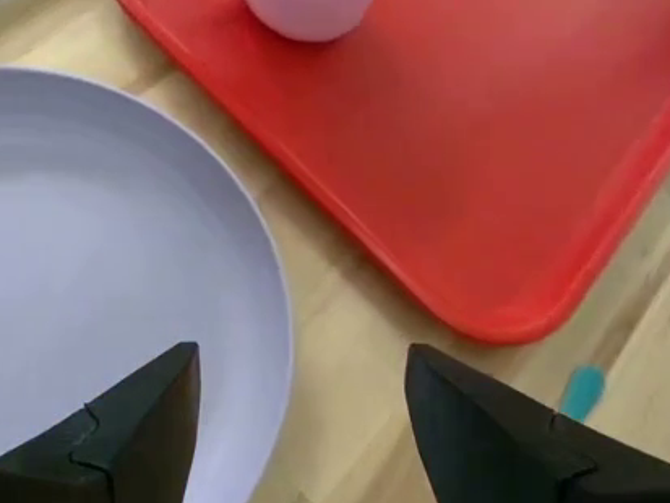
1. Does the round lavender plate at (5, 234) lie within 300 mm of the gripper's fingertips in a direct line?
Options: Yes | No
Yes
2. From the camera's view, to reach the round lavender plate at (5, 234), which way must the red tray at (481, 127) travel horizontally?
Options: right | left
left
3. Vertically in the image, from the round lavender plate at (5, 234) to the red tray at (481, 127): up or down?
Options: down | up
up
